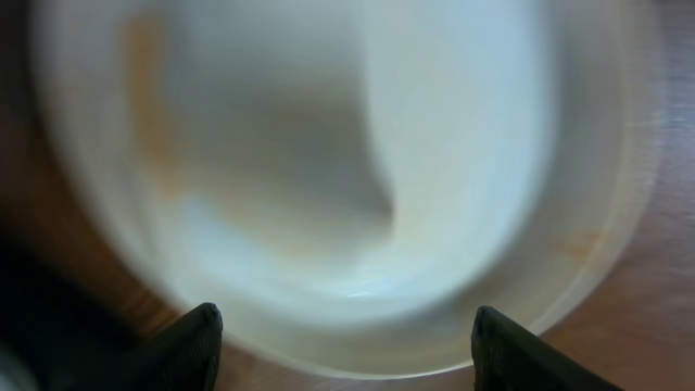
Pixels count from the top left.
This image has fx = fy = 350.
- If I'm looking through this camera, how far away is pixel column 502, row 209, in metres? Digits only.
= 0.128
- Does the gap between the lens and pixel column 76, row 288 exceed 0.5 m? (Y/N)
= N
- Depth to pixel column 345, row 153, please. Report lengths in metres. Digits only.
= 0.133
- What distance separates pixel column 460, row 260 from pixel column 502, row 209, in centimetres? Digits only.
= 2.8
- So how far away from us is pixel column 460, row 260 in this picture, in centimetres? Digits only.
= 14.3
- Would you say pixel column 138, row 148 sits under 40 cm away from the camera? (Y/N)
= Y
